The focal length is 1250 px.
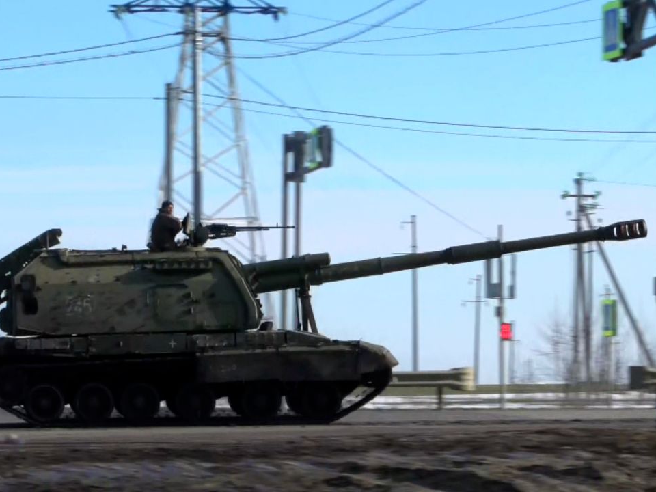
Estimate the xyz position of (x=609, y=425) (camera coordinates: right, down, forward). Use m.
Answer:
(3.98, 2.54, 17.68)

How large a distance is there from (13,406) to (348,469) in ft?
34.5

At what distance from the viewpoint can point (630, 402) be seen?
94.4 ft

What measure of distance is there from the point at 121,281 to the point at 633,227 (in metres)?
8.54

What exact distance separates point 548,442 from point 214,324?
813 cm

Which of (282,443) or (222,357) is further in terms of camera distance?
(222,357)

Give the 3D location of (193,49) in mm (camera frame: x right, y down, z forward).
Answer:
(-3386, -4929, 31462)

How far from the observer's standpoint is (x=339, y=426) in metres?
18.5

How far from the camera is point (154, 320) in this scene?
19622 millimetres

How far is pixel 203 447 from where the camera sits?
13.4 meters

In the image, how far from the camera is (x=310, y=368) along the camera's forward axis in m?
19.5

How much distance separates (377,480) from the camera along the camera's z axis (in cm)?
1010

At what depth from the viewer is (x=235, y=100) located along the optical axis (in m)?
31.6

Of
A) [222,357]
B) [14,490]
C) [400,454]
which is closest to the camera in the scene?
[14,490]

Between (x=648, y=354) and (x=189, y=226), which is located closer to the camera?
(x=189, y=226)

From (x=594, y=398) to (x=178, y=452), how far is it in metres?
17.5

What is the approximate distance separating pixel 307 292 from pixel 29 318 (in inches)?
179

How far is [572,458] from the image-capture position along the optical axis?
11140 millimetres

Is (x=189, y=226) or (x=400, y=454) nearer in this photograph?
(x=400, y=454)

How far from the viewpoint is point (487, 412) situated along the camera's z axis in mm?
22927

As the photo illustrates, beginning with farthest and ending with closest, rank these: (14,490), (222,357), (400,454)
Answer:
1. (222,357)
2. (400,454)
3. (14,490)

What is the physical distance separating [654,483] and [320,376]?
9783 millimetres

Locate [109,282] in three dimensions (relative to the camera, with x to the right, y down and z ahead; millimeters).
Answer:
(-3417, 572, 19648)
